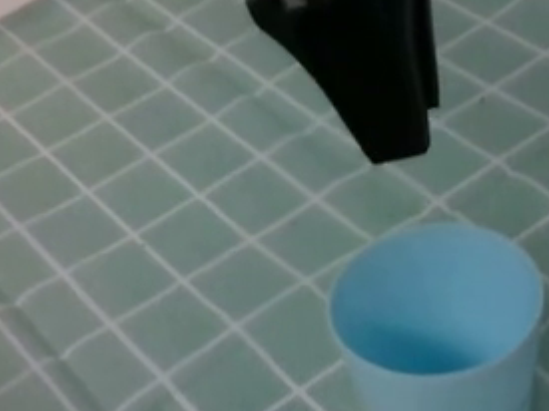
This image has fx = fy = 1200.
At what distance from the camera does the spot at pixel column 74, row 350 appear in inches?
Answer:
22.2 in.
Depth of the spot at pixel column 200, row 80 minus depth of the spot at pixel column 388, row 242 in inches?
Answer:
9.9 in.
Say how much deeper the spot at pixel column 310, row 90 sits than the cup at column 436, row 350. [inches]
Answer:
8.2 in.
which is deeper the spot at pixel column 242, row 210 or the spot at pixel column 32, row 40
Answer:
The spot at pixel column 32, row 40.
